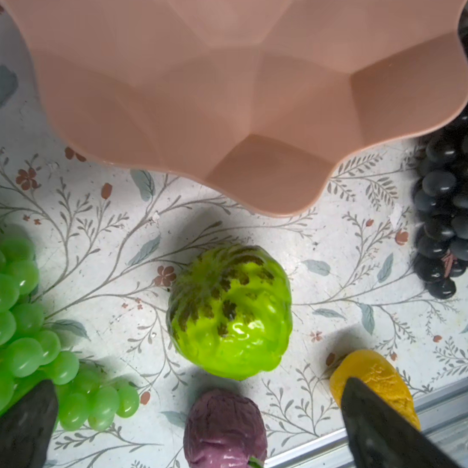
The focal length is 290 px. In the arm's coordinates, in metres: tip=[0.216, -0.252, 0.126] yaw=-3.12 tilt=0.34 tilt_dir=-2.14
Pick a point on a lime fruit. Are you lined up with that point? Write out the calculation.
Lime fruit: pixel (231, 312)
Going straight down, the gripper lands at: (174, 307)
Offset right in the image: about 0.026 m
Offset up in the image: about 0.003 m
Image right, in the arm's axes = (cos(yaw), sin(yaw)) = (cos(-3.12), sin(-3.12)) = (-1.000, -0.022)
Image up, in the arm's axes = (-sin(yaw), cos(yaw)) = (0.022, -1.000)
Move = offset right * image right + offset up * image up = 0.026 * (-1.000, -0.022) + 0.003 * (0.022, -1.000) = (-0.026, -0.004) m
New position = tip + move = (0.216, -0.252) + (-0.026, -0.004) = (0.190, -0.256) m
Distance to move = sqrt((-0.026)^2 + (-0.004)^2) = 0.026 m
Lined up (within 0.02 m)? 0.026 >= 0.02, so no
